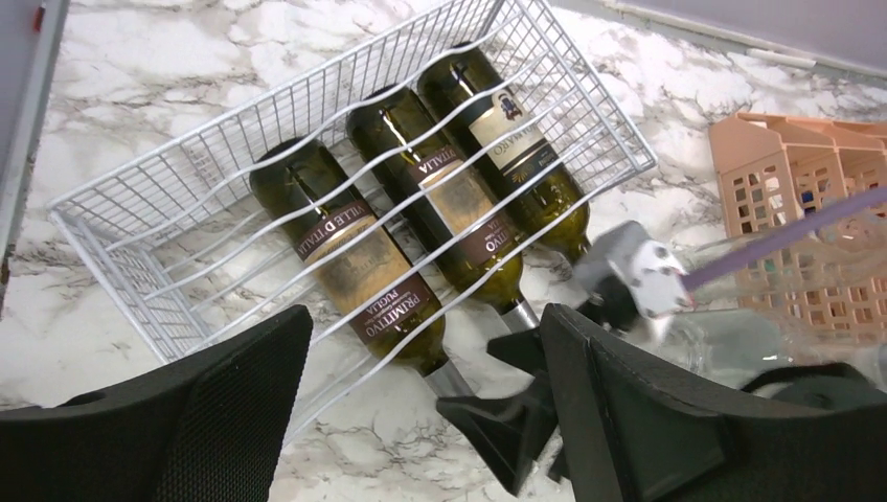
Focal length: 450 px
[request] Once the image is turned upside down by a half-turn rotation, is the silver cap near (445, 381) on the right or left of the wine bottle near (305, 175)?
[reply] left
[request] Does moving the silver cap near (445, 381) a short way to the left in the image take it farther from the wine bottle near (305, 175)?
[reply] no
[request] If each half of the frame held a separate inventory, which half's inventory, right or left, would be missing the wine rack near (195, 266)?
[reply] right
